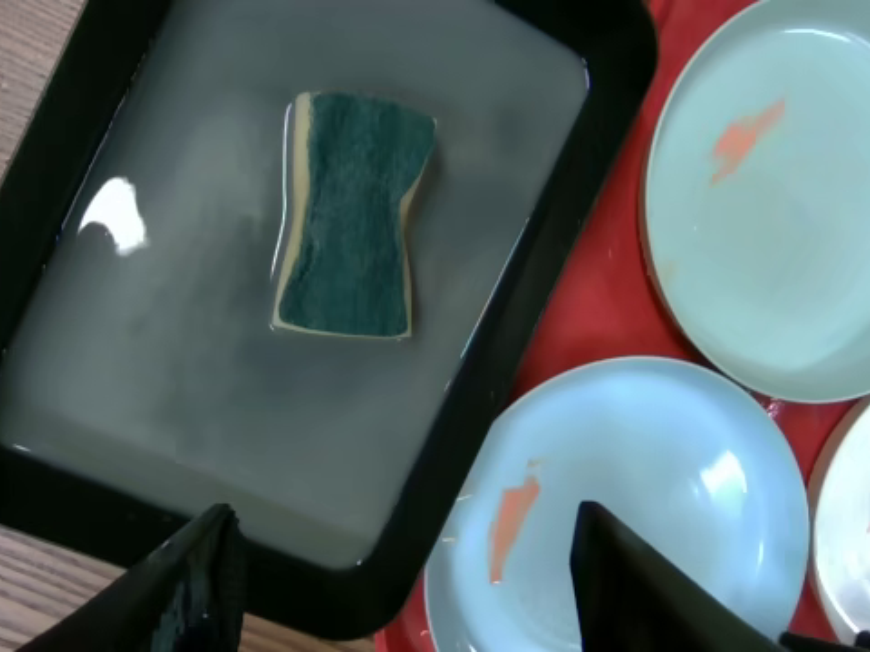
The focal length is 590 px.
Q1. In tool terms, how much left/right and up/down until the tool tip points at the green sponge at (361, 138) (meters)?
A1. 0.017 m to the left and 0.040 m up should do it.

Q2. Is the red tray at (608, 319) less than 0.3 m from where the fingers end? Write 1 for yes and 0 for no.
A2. 1

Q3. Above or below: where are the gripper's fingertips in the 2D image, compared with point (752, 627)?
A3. The gripper's fingertips appear above point (752, 627) in the 2D image.

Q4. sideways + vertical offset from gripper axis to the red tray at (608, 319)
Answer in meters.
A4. To line the gripper up with the red tray at (608, 319) in its own frame, it should move 0.092 m to the right and 0.043 m down.

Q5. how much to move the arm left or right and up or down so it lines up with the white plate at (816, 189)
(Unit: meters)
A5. That's 0.198 m to the right and 0.008 m up.

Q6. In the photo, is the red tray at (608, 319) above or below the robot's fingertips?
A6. The red tray at (608, 319) appears above the robot's fingertips in the photo.

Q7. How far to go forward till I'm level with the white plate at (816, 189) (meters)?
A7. Around 0.213 m forward.

